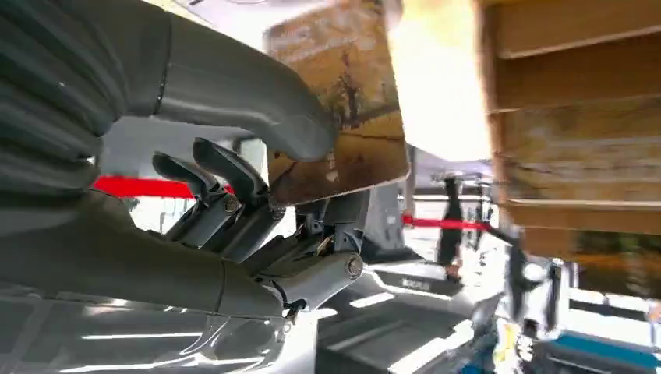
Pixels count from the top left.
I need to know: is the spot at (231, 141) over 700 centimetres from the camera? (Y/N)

N

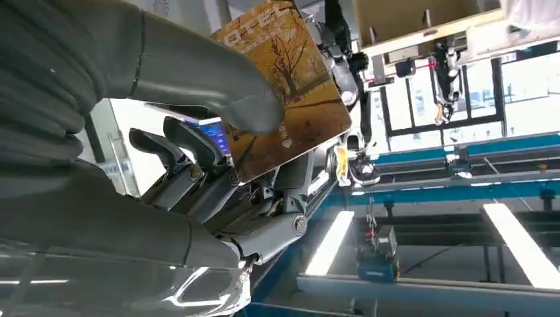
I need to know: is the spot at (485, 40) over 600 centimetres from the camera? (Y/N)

N

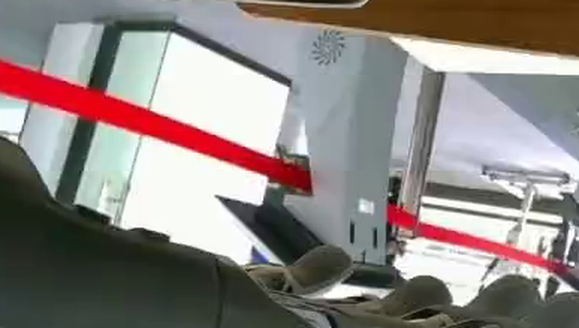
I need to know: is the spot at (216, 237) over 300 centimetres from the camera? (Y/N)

Y

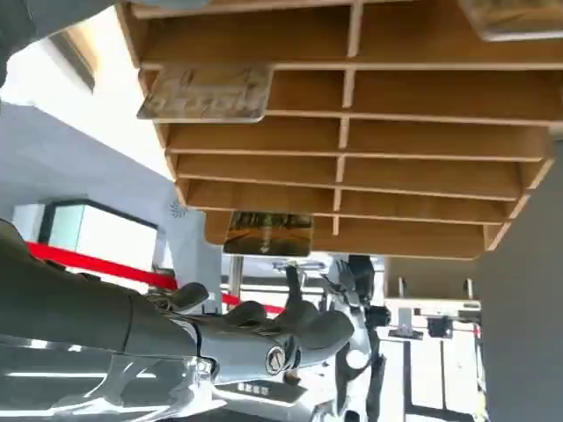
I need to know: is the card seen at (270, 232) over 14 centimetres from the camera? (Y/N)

Y

